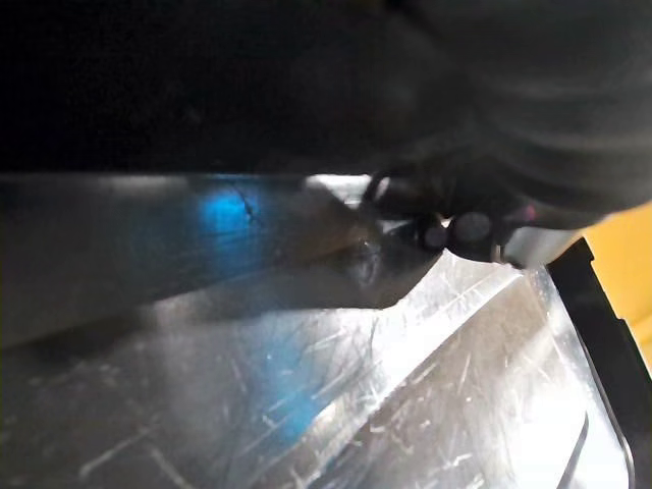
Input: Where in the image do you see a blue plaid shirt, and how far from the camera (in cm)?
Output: I don't see any blue plaid shirt in this image.
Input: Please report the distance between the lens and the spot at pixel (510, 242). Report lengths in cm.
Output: 7 cm
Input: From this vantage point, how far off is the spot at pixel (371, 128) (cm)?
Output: 6 cm
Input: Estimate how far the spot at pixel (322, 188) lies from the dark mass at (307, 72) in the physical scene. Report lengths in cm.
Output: 2 cm
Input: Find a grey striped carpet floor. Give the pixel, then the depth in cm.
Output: I can't see the grey striped carpet floor here.
